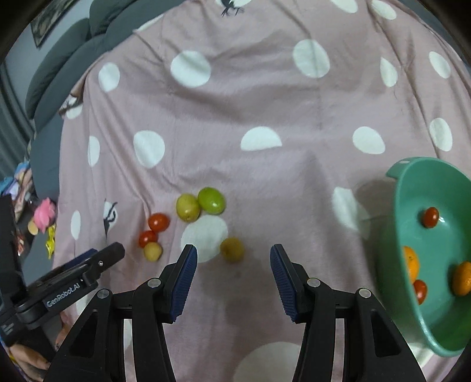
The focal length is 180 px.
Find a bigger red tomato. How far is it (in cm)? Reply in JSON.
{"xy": [159, 222], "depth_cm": 24.6}
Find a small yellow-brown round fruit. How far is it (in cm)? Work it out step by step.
Position in the image: (231, 248)
Endpoints: (232, 237), (232, 262)
Span in the image = 262 - 237 = 25 px
Actual span ≈ 2.7 cm
Depth = focal length · actual span / span in the image = 180 · 2.7 / 25 = 19.4 cm
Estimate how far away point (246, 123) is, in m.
0.288
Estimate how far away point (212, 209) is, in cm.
23.4
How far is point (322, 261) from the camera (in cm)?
15.7
